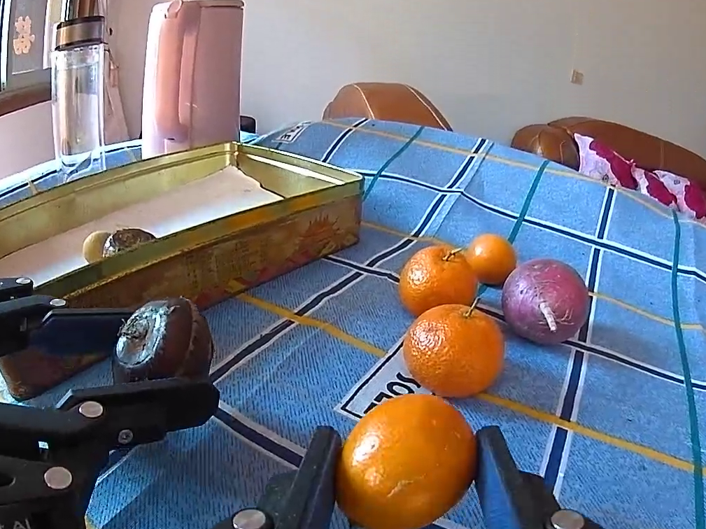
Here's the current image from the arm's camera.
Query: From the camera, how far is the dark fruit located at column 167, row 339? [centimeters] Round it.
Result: 13
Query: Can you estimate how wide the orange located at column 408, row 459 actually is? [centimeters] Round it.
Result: 4
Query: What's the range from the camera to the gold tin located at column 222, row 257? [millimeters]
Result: 231
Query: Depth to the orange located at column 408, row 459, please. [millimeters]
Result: 101
